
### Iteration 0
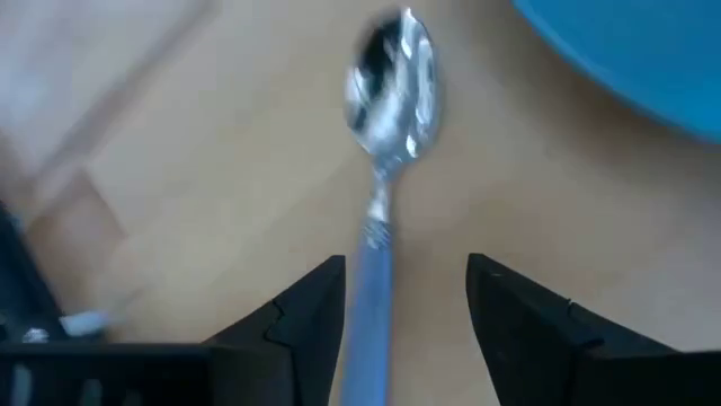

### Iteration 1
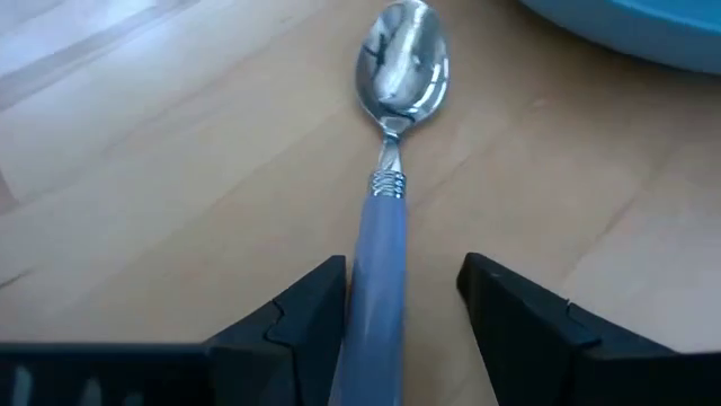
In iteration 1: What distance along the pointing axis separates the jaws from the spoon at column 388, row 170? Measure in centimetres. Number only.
2.3
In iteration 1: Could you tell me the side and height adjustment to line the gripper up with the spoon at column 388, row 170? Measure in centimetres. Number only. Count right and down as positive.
[-0.2, -2.5]
